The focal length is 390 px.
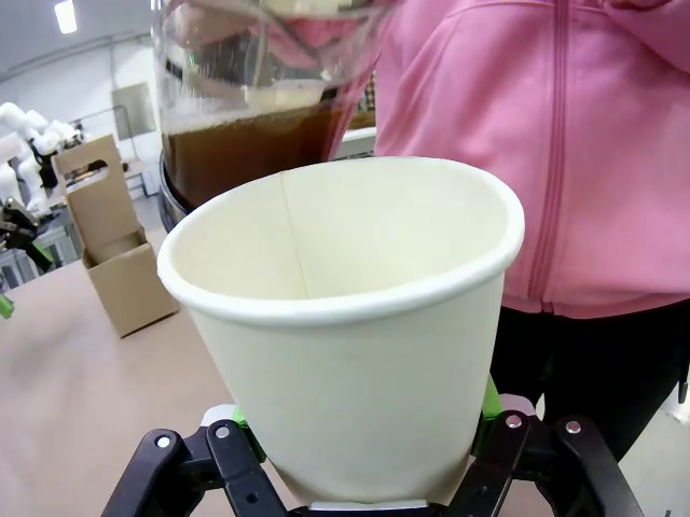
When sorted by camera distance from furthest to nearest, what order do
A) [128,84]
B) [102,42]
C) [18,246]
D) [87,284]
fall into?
1. [128,84]
2. [102,42]
3. [87,284]
4. [18,246]

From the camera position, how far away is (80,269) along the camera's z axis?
63.9cm

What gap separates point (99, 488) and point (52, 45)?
6459 mm

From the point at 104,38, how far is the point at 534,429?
6.620m

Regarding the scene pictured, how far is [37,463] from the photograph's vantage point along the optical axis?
0.234 metres

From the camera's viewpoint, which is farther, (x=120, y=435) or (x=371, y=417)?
(x=120, y=435)

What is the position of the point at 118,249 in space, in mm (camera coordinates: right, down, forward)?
(-302, -24, 465)

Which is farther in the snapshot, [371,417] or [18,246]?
[18,246]

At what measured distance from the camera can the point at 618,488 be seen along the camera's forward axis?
0.066 metres

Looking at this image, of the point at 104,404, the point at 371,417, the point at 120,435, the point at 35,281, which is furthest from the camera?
the point at 35,281

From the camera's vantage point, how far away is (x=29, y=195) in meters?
2.108

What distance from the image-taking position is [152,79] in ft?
17.235

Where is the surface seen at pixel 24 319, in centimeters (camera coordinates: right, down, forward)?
(-51.9, 8.4, 48.1)

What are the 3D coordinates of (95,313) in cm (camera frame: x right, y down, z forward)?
(-34.8, 6.5, 47.0)

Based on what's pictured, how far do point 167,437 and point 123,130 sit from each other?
21.546 ft

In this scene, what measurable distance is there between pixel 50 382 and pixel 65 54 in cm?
641.6

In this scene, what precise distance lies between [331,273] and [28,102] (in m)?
6.680

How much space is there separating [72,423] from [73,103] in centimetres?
636.8

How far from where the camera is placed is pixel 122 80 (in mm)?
4954

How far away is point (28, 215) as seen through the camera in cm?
36.4

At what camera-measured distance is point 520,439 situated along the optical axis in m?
0.092

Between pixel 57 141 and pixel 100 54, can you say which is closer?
pixel 57 141

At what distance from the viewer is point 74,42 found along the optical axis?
4.090m
